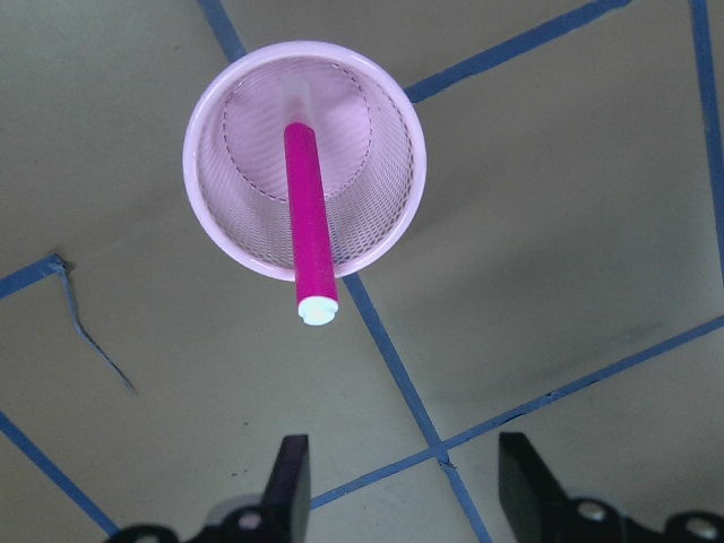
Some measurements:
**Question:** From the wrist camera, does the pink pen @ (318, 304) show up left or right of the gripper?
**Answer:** left

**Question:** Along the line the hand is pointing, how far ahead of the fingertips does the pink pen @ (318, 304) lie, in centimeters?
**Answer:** 2.6

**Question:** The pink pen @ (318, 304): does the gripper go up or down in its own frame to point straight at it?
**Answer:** up

